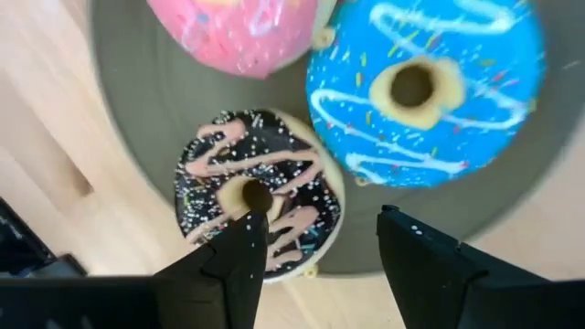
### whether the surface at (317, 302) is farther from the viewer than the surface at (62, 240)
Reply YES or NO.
NO

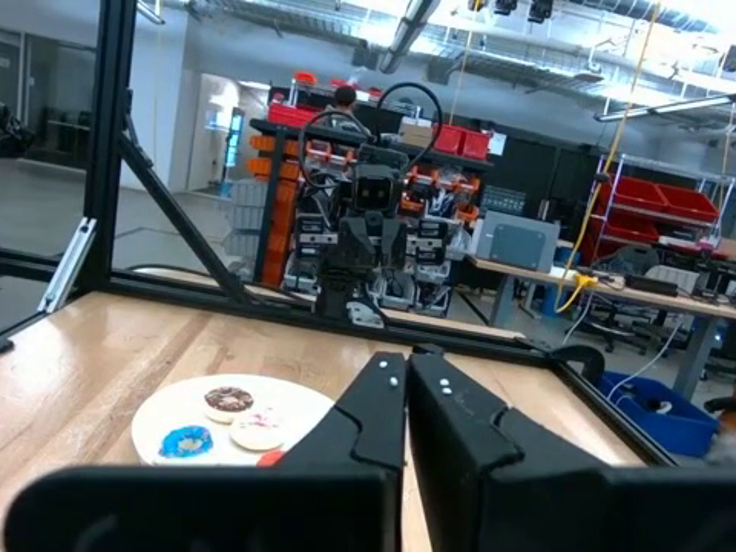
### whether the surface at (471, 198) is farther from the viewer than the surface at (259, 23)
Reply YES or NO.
NO

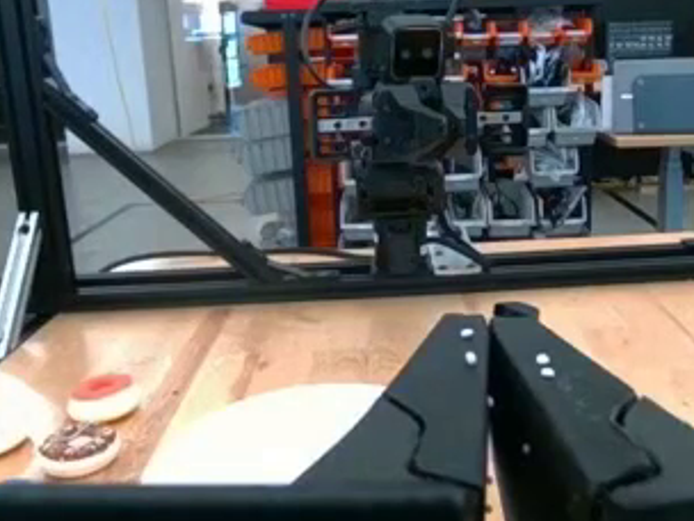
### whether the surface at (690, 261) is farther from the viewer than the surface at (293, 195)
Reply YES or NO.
NO

